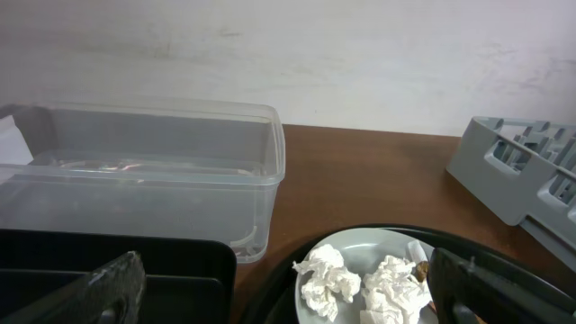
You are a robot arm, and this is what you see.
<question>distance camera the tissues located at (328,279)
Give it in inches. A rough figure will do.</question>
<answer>In camera coordinates, the tissues located at (328,279) has a depth of 11 inches.</answer>
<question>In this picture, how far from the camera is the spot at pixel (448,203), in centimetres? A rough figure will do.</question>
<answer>Along the camera's viewing axis, the spot at pixel (448,203) is 45 centimetres out.</answer>
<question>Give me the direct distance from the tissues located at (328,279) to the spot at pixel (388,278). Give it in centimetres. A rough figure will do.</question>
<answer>The distance from the tissues located at (328,279) to the spot at pixel (388,278) is 6 centimetres.</answer>
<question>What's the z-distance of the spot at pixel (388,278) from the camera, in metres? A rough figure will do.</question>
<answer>The distance between the lens and the spot at pixel (388,278) is 0.27 metres.</answer>
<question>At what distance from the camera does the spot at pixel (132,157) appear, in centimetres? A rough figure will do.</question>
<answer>From the viewpoint of this photo, the spot at pixel (132,157) is 45 centimetres away.</answer>
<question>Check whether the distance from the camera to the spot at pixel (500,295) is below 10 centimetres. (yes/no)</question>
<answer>yes</answer>
